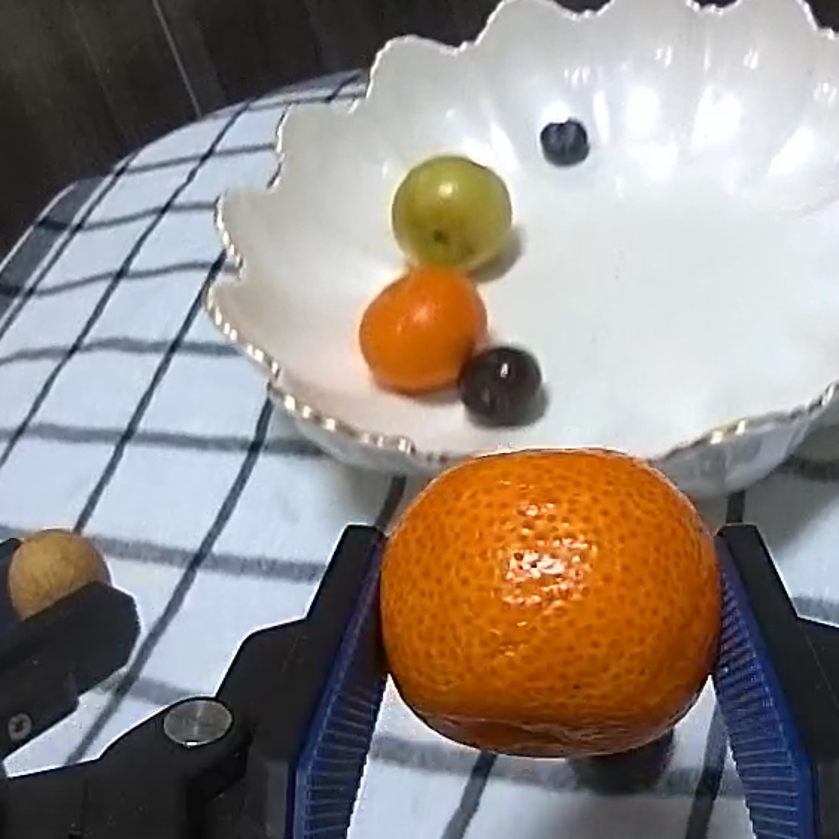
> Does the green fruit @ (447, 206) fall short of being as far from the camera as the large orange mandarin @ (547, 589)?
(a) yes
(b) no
b
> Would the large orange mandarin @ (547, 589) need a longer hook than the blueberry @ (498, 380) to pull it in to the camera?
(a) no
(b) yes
a
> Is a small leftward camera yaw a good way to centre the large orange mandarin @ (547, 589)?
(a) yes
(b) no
b
